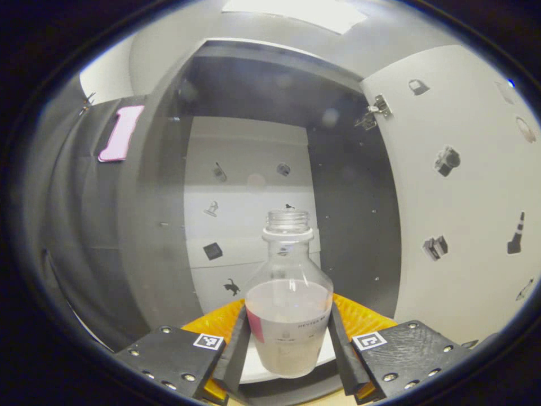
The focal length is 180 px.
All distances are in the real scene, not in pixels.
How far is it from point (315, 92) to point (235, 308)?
44.5 centimetres

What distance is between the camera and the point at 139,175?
0.404 feet

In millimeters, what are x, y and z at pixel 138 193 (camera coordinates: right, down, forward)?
(-113, -10, 124)

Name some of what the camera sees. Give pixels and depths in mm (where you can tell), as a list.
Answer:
- bottle (288, 316): 85 mm
- cabinet door (464, 197)
- white cabinet shelf (252, 369)
- metal hinge (377, 107): 271 mm

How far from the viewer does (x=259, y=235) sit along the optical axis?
458 mm

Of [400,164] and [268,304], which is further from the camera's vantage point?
[400,164]

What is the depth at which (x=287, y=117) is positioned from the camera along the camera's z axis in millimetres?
478

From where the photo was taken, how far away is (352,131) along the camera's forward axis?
35.9cm

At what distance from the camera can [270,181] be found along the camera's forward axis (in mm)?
501

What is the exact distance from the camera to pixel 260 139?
1.692ft

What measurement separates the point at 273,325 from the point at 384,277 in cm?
31.6

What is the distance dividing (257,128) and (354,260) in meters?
0.506

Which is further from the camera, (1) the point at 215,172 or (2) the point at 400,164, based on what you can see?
(1) the point at 215,172

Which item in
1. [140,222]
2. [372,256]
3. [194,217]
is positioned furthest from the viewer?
[194,217]

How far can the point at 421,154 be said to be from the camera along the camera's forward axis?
0.203 m

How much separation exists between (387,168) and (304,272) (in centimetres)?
29.4

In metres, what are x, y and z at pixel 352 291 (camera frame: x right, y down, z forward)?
(0.202, 0.257, 0.370)

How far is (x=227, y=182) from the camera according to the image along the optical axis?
0.461 metres
